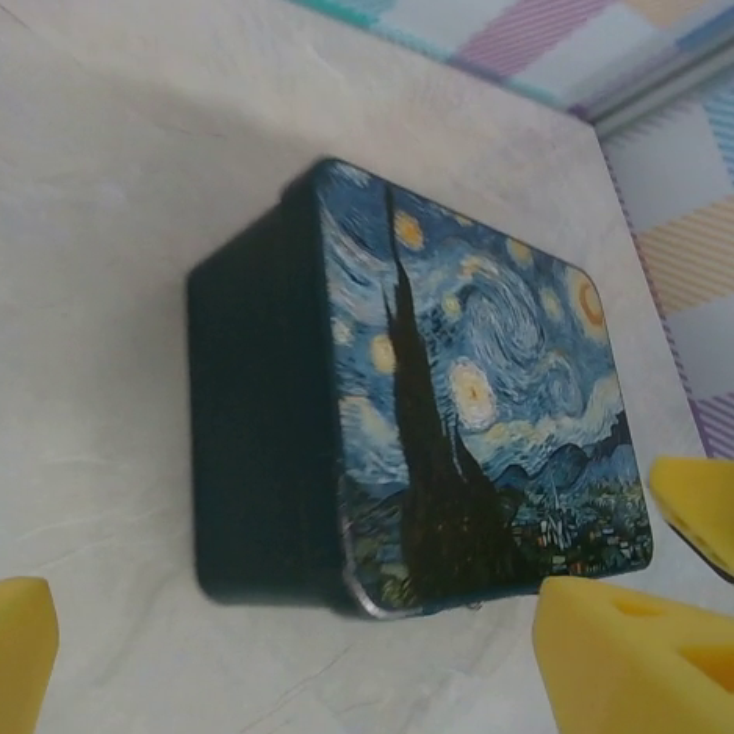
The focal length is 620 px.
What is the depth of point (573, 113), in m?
0.593
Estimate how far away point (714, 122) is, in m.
0.564
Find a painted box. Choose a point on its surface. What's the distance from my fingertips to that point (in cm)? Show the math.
Where the fingertips would meet: pixel (295, 610), depth ~ 9.3 cm
Painted box: pixel (412, 442), depth ~ 16.9 cm
Ahead = object depth - fingertip depth = 16.9 - 9.3 = 7.6 cm
Right of the fingertips ~ 3.3 cm
Down from the fingertips ~ -1.8 cm
Total distance = sqrt(ahead**2 + right**2 + down**2) = sqrt(7.6**2 + 3.3**2 + (-1.8)**2) = 8.5 cm
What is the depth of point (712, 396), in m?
0.589
